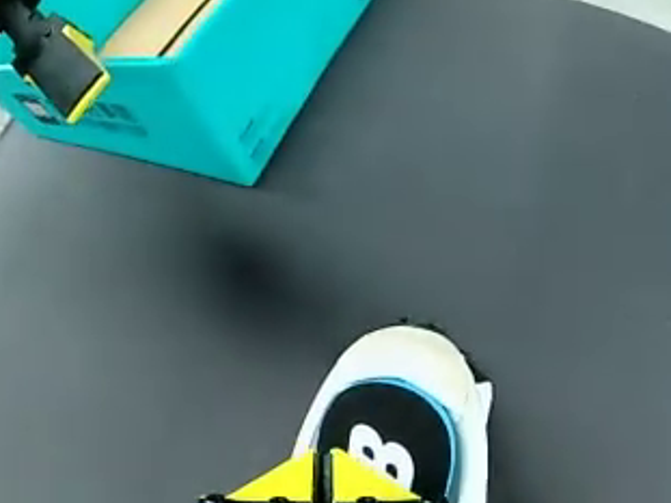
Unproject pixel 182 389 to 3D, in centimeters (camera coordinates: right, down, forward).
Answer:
(-10.9, 9.7, 29.8)

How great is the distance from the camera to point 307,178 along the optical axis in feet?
1.140

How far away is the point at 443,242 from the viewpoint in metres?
0.301

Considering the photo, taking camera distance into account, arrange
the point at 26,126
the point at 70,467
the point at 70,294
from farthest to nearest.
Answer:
the point at 26,126 > the point at 70,294 > the point at 70,467

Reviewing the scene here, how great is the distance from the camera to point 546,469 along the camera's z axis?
22.7cm

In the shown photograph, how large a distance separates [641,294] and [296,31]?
0.318 m

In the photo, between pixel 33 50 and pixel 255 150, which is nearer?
pixel 33 50

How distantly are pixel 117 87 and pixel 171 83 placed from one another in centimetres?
6.2

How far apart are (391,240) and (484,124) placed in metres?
0.124

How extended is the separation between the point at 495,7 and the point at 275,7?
0.237 meters

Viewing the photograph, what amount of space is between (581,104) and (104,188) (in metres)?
0.440

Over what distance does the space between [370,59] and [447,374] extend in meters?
0.316

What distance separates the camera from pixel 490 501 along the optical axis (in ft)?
0.744

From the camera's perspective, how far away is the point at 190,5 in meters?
0.502

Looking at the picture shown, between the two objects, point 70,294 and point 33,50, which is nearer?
point 33,50

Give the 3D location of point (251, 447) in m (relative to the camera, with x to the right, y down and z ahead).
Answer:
(-0.054, 0.127, 0.271)

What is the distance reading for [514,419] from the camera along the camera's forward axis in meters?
0.244

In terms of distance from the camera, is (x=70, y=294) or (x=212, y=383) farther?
(x=70, y=294)

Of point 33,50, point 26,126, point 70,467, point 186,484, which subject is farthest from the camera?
point 26,126

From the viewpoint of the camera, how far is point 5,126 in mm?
524

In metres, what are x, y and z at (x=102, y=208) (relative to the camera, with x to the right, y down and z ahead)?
(-0.221, -0.044, 0.391)

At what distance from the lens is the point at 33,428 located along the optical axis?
1.021ft

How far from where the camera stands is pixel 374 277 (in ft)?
0.990
